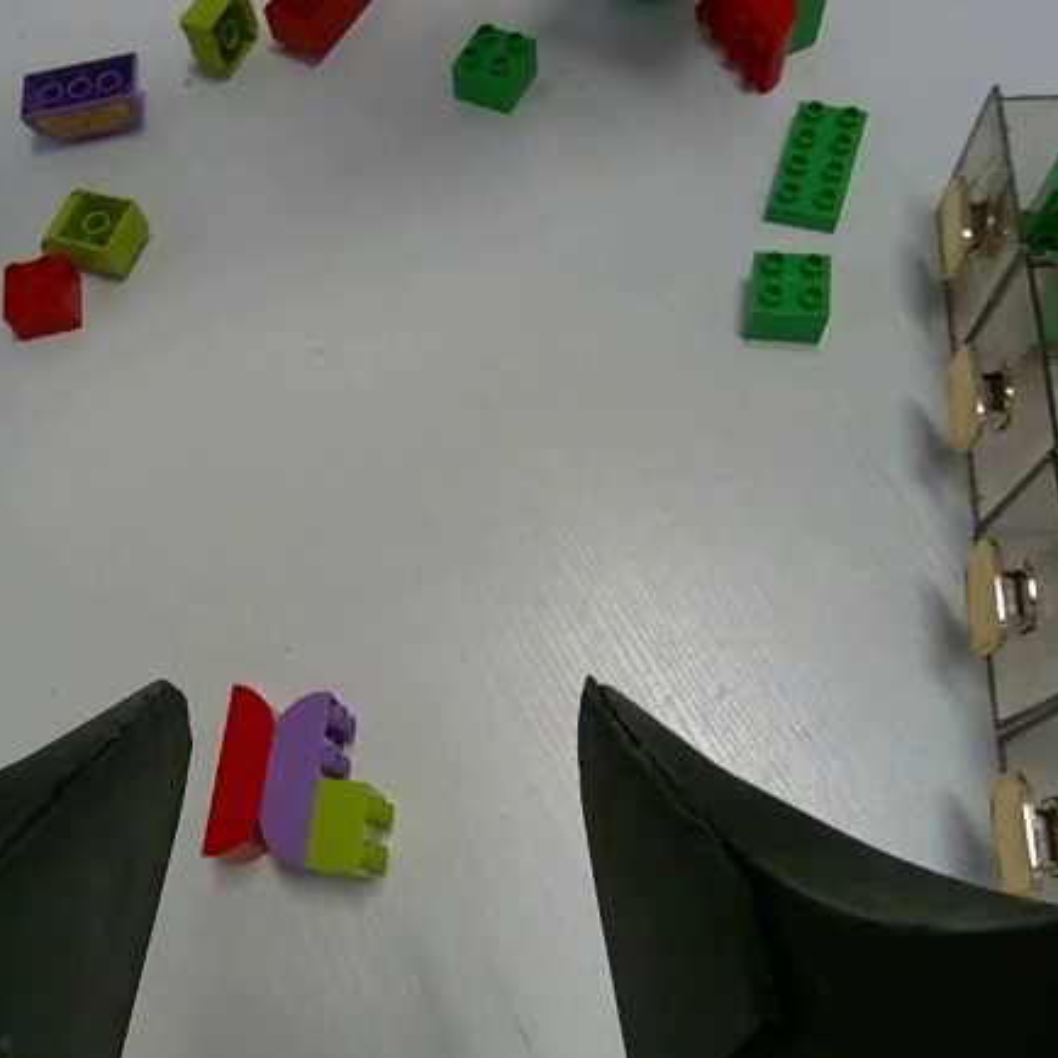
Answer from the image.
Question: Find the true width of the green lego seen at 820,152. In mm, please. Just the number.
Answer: 31

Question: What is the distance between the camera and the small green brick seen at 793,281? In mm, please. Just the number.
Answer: 398

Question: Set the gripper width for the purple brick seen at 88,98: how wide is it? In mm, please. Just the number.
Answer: 41

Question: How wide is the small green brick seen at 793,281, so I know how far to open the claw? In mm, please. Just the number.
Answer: 32

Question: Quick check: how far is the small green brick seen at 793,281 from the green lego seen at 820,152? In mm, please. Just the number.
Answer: 82

